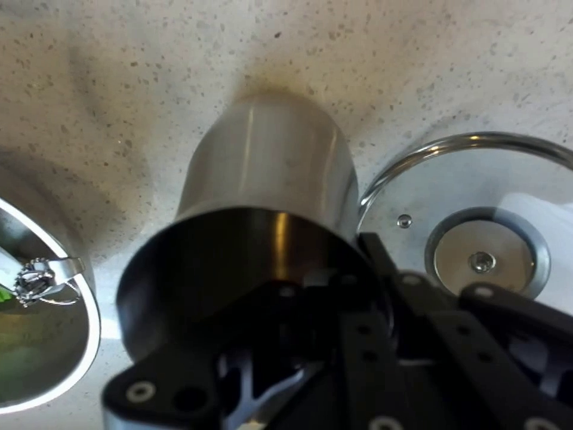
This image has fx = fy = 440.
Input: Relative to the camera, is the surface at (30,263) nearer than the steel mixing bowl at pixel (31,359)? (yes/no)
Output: yes
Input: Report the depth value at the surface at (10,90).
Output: 0.245 meters
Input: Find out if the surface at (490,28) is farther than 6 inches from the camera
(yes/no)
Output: yes
